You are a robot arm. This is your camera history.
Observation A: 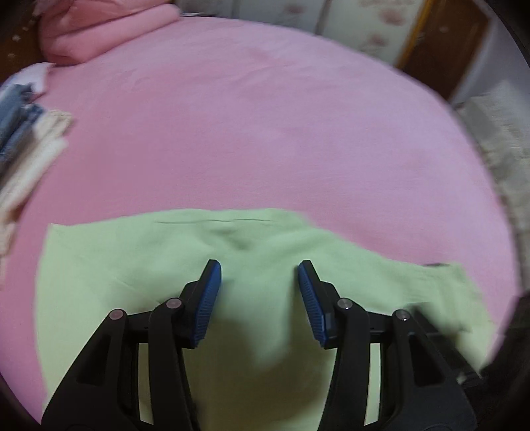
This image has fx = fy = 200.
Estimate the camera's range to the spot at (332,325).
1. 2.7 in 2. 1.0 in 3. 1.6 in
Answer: 1.
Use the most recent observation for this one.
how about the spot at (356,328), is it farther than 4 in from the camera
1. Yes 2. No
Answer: 2.
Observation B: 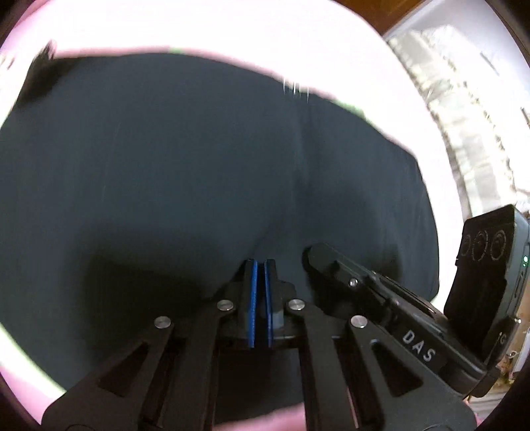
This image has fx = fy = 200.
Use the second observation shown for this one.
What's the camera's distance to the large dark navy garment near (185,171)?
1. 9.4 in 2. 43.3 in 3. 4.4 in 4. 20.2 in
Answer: 3.
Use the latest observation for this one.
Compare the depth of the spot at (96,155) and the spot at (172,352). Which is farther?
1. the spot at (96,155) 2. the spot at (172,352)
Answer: 1.
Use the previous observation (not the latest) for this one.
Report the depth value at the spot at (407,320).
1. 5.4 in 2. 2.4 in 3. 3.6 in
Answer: 2.
